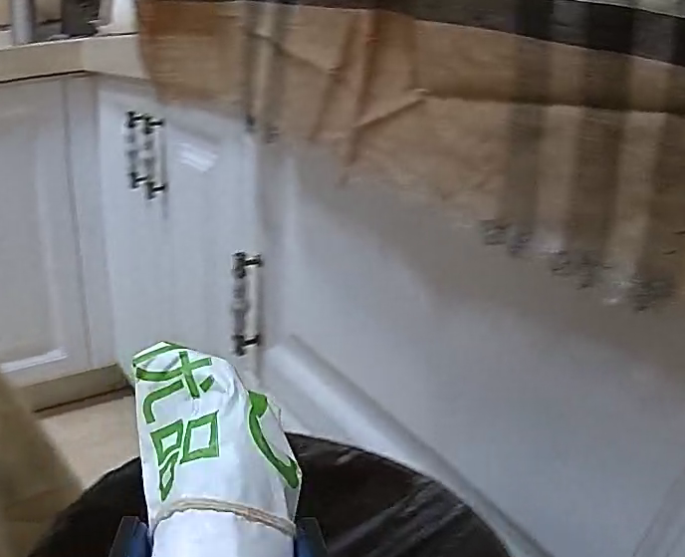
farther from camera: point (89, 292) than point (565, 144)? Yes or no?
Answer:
yes
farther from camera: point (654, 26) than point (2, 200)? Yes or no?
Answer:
no
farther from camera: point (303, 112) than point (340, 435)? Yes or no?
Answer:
no
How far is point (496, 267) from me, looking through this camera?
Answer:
approx. 38.0 cm
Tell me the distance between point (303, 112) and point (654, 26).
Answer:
approx. 25.0 cm
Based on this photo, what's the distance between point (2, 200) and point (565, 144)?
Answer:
approx. 103.0 cm
